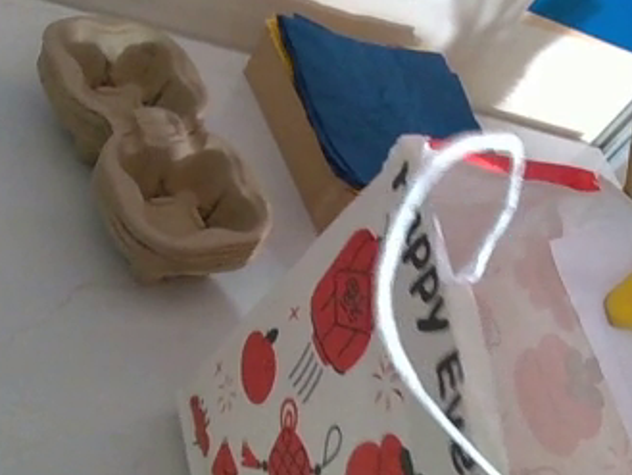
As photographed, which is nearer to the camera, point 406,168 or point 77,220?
point 406,168

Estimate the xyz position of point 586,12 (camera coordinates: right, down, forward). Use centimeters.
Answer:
(31.5, -26.1, 86.6)

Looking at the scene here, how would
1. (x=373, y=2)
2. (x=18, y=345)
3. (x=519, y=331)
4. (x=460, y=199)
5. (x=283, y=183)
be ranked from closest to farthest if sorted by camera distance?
(x=460, y=199) < (x=519, y=331) < (x=18, y=345) < (x=283, y=183) < (x=373, y=2)

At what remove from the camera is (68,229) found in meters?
0.53

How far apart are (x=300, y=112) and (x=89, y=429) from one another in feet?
1.05

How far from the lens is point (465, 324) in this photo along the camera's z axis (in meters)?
0.24

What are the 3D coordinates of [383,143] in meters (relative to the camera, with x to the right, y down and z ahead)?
(0.059, -0.080, 0.655)

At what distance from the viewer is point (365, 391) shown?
27.3 cm

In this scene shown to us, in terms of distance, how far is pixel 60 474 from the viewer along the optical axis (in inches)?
16.75

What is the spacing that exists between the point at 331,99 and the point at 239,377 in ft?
1.13

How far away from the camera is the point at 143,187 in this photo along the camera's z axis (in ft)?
1.75

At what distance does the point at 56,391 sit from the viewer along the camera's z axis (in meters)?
0.46

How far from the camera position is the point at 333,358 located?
29.6 cm

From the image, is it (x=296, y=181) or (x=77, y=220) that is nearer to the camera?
(x=77, y=220)

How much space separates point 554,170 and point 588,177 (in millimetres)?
23

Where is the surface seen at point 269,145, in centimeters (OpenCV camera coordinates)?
(-3.9, -8.1, 68.9)

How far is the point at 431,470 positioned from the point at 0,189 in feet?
1.30

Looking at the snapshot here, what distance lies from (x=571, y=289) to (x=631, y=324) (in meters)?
0.03

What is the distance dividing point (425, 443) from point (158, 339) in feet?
0.99

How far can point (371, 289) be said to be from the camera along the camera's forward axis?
0.27 metres

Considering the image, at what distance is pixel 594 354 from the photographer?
0.32 m

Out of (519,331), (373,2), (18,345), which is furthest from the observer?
(373,2)
